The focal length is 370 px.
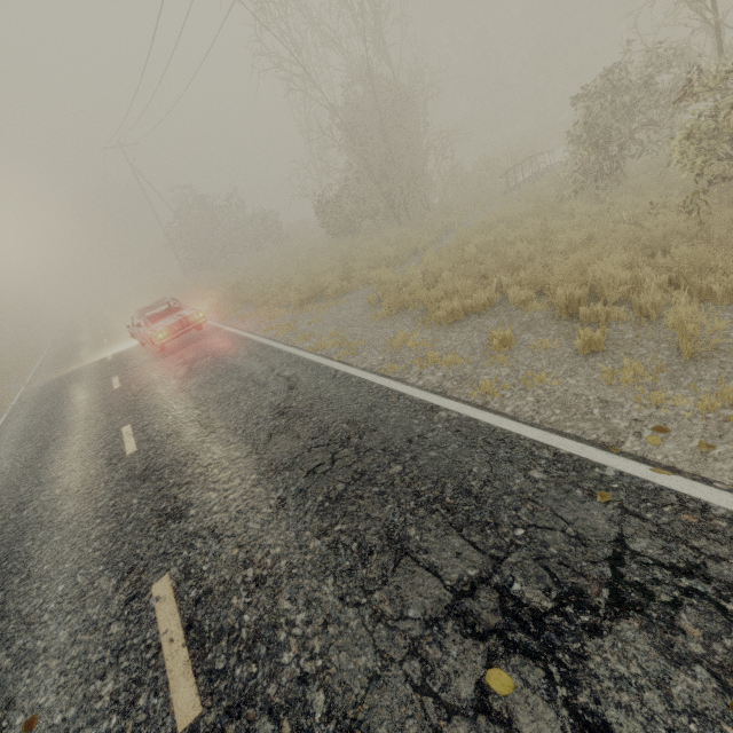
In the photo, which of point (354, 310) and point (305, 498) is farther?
point (354, 310)

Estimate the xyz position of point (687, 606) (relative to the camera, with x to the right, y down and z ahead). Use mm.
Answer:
(1907, 1424, 2176)

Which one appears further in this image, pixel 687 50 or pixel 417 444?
pixel 687 50

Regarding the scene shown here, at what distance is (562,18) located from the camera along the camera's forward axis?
2923 cm

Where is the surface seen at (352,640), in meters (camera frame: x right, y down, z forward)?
(-0.10, 1.94, 2.59)

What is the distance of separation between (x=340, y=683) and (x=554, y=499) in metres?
2.09

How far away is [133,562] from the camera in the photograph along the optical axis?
4.02 metres

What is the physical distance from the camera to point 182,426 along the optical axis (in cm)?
665

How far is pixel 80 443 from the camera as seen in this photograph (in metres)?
7.66

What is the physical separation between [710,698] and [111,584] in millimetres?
4891

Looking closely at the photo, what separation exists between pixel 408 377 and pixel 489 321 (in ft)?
6.68

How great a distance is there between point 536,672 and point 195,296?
26.1m

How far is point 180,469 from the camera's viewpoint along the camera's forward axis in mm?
5398

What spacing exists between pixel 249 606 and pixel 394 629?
4.31 ft

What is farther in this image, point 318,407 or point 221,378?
point 221,378

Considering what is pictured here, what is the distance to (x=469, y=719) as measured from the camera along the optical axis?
2.04 metres

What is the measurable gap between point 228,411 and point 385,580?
4.59 metres

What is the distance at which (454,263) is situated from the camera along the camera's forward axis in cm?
975

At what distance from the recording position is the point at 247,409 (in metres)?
6.40

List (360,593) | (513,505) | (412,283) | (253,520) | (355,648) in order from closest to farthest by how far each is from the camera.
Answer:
(355,648) → (360,593) → (513,505) → (253,520) → (412,283)

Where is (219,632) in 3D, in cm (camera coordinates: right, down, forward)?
(-120, 216, 298)

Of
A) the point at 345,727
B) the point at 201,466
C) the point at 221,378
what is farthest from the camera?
the point at 221,378

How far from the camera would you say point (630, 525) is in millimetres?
2693
